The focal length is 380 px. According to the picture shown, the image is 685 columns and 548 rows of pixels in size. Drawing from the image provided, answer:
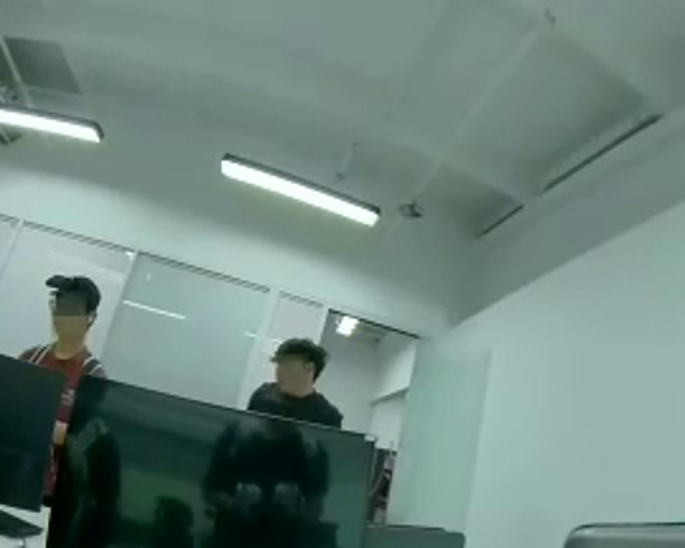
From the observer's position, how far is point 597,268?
5.953 feet

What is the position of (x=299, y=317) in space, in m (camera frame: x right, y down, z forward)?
(-0.352, 0.340, 3.232)

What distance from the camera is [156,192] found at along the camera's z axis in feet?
11.031

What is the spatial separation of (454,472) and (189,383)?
208.1 cm

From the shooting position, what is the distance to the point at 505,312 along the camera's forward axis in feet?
8.293

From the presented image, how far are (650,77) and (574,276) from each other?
1244mm

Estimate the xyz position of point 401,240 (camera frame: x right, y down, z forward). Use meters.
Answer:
(0.517, -0.309, 3.589)

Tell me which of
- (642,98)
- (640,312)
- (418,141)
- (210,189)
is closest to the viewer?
(640,312)

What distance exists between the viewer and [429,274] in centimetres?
353.2

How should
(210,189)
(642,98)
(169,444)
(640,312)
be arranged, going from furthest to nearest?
(210,189) → (642,98) → (640,312) → (169,444)

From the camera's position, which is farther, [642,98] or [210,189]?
[210,189]

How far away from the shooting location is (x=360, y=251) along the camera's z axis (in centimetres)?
349.0

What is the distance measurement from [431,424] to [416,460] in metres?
0.347

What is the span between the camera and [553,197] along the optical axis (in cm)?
267.9

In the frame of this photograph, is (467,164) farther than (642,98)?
Yes

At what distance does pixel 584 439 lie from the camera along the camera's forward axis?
141.6 cm

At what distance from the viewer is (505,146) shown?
2.769 m

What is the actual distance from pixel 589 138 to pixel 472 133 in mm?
844

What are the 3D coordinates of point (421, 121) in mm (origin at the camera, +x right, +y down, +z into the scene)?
(521, -1137, 2856)

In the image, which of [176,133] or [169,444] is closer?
[169,444]

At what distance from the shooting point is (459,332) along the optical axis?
3.110m

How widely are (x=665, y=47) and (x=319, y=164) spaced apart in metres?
2.761

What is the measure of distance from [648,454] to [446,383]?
6.442 feet
